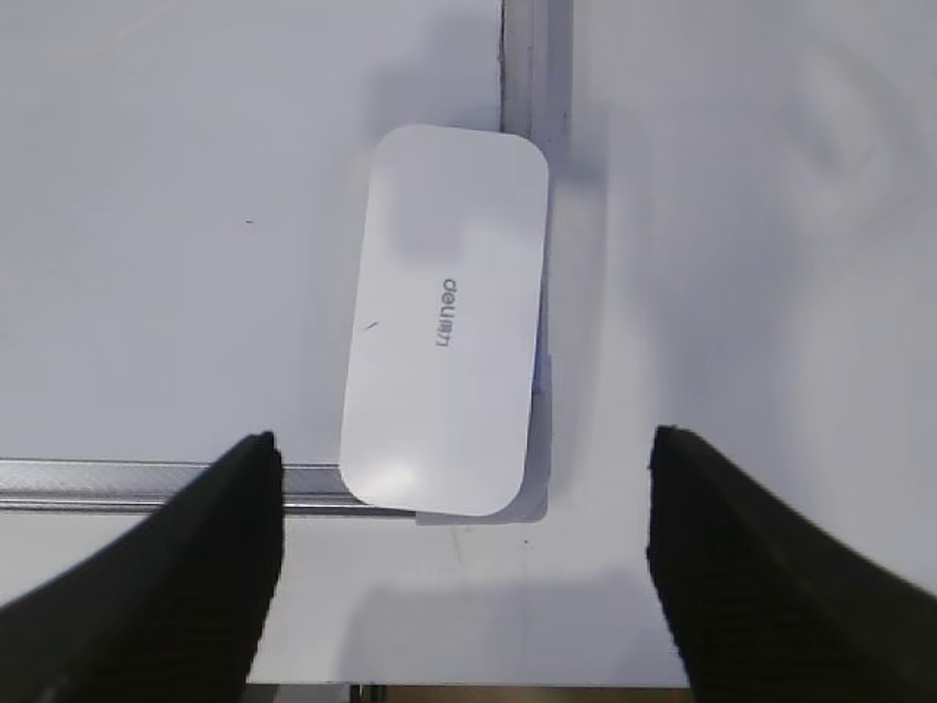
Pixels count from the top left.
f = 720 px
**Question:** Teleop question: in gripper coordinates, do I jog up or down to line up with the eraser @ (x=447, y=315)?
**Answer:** down

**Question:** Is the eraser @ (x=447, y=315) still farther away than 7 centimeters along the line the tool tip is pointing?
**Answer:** yes

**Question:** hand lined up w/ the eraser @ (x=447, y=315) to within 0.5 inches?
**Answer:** no

